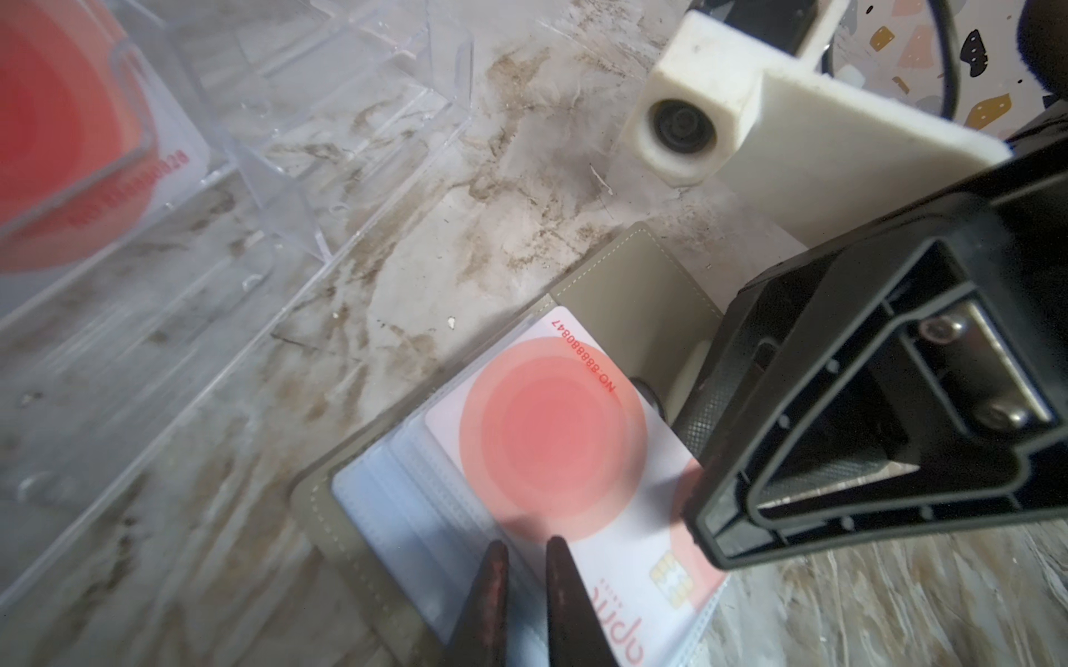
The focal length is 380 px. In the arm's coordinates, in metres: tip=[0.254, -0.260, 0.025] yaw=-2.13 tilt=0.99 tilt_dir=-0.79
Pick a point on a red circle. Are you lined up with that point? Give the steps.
Red circle: at (555, 439)
Spot straight below the gripper: (527, 558)
Error right in the picture ~ 0.006 m
Error up in the picture ~ 0.028 m
Picture right, in the arm's axes = (cos(yaw), sin(yaw)) = (cos(-2.13), sin(-2.13)) = (-0.531, -0.848)
Picture up, in the arm's axes = (-sin(yaw), cos(yaw)) = (0.848, -0.531)
Move = error right * picture right + error up * picture up = 0.006 * (-0.531, -0.848) + 0.028 * (0.848, -0.531) = (0.021, -0.020) m
Goal = tip + move = (0.254, -0.260) + (0.021, -0.020) = (0.275, -0.280) m
Length of the move = sqrt(0.021**2 + (-0.020)**2) = 0.029 m
Lined up (within 0.02 m)? 0.029 >= 0.02, so no
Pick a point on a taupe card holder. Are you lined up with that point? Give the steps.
Taupe card holder: at (630, 277)
Spot straight below the gripper: (527, 558)
Error right in the picture ~ 0.053 m
Error up in the picture ~ 0.104 m
Picture right, in the arm's axes = (cos(yaw), sin(yaw)) = (cos(-2.13), sin(-2.13)) = (-0.531, -0.848)
Picture up, in the arm's axes = (-sin(yaw), cos(yaw)) = (0.848, -0.531)
Move = error right * picture right + error up * picture up = 0.053 * (-0.531, -0.848) + 0.104 * (0.848, -0.531) = (0.060, -0.100) m
Goal = tip + move = (0.254, -0.260) + (0.060, -0.100) = (0.314, -0.360) m
Length of the move = sqrt(0.060**2 + (-0.100)**2) = 0.117 m
Lined up (within 0.02 m)? 0.117 >= 0.02, so no
